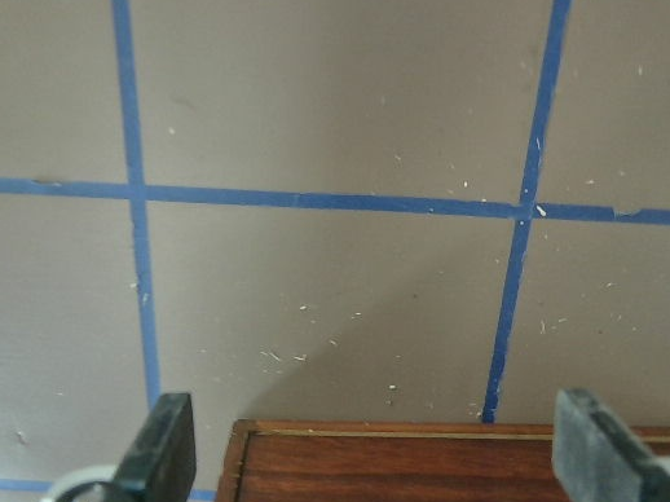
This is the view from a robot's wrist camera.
The picture puts the surface at [421, 21] at a depth of 33.1 centimeters.
The picture puts the surface at [155, 161] at a depth of 36.4 centimeters.
The picture puts the surface at [104, 223] at a depth of 38.0 centimeters.
The picture puts the surface at [179, 325] at a depth of 40.7 centimeters.
The picture puts the surface at [568, 111] at a depth of 34.9 centimeters.
The picture puts the surface at [617, 254] at a depth of 38.3 centimeters.
